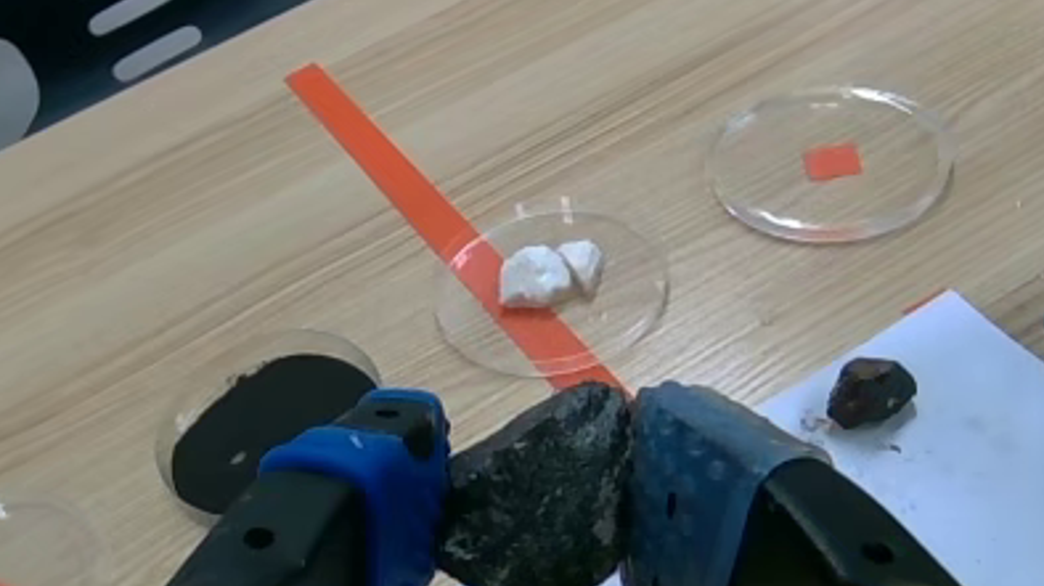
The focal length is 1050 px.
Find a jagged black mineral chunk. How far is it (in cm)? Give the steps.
Pixel: (528, 542)
Endpoints: (447, 503), (626, 515)
Span in pixels = √((626 − 447)² + (515 − 503)²) = 179 px
True span ≈ 2.3 cm
Depth = focal length × true span / span in pixels = 1050 × 2.3 / 179 = 13.5 cm
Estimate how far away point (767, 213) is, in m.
0.406
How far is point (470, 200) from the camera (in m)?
0.449
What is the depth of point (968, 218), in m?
0.383
